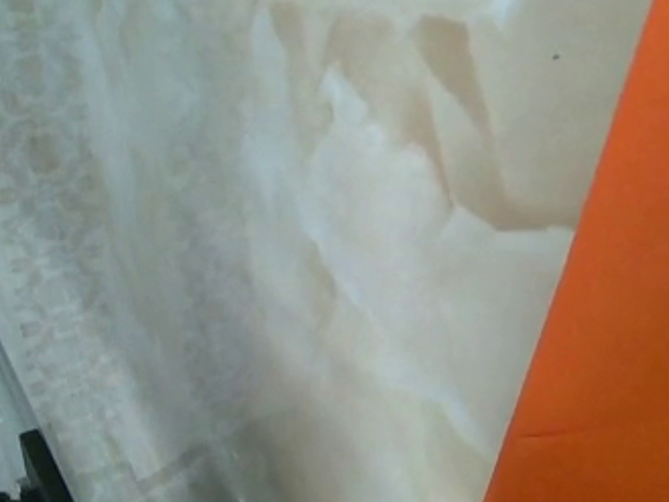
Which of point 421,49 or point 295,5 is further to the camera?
point 295,5

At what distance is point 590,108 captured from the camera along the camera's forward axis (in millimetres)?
70

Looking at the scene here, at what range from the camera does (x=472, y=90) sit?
3.29 inches

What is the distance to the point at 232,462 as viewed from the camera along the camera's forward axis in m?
0.180

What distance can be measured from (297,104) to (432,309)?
0.038 meters

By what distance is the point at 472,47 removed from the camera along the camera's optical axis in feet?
0.270

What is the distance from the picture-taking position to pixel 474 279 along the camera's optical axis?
90mm

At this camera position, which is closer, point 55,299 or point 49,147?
point 49,147

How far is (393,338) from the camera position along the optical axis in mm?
109

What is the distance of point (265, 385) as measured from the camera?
15.3cm

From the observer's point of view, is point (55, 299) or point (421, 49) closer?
point (421, 49)

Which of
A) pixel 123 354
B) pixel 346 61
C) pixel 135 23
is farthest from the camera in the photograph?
pixel 123 354

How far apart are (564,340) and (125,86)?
0.140 metres

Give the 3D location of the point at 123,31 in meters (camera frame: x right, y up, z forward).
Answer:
(-0.045, 0.048, 0.182)

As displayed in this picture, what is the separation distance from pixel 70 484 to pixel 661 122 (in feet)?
1.289

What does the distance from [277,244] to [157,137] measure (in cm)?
5.4

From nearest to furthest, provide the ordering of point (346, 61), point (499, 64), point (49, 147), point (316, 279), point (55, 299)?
point (499, 64), point (346, 61), point (316, 279), point (49, 147), point (55, 299)

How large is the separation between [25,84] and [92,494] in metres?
0.175

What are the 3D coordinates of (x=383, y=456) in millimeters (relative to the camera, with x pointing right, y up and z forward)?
(7, -31, 119)

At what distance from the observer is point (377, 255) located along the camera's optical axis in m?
0.107

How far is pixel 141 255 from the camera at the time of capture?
206mm

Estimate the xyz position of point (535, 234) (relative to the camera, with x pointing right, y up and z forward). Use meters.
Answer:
(0.021, 0.002, 0.080)

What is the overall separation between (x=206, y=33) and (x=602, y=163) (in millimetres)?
92
